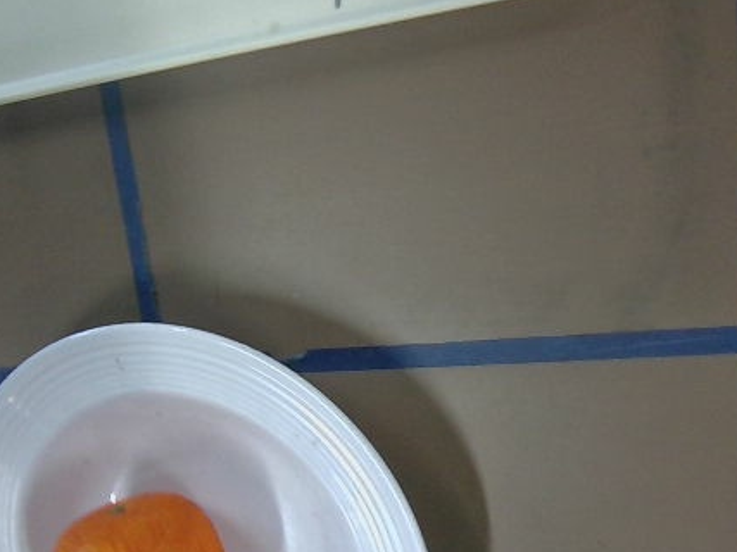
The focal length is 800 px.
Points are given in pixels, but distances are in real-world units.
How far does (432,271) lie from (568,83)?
8.3 cm

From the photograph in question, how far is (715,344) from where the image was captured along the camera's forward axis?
281 millimetres

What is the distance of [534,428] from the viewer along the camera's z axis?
30.4 centimetres

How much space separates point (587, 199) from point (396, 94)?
0.080 metres

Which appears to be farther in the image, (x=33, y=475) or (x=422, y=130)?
(x=33, y=475)

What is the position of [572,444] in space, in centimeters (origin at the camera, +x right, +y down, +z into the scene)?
(7.7, 6.4, 30.1)

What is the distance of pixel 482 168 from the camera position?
0.294 m

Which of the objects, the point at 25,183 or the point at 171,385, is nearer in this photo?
the point at 171,385

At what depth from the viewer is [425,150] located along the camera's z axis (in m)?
0.299

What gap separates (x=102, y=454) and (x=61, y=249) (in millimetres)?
93

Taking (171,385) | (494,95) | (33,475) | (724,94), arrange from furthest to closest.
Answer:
(33,475), (171,385), (494,95), (724,94)

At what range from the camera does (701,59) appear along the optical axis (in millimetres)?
268

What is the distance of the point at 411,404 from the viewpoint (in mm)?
317

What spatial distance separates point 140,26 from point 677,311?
0.232 meters

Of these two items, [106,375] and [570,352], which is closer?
[570,352]

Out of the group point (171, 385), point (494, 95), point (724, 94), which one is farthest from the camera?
point (171, 385)

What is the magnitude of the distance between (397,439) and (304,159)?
0.387 ft

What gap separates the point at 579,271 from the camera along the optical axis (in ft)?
0.952

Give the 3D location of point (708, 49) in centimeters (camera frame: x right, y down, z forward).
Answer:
(11.1, -7.4, 26.7)

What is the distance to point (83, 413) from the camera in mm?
332

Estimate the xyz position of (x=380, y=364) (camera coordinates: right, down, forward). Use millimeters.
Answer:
(5, 36, 319)

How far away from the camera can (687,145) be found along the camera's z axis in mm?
273

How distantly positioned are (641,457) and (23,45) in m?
0.299
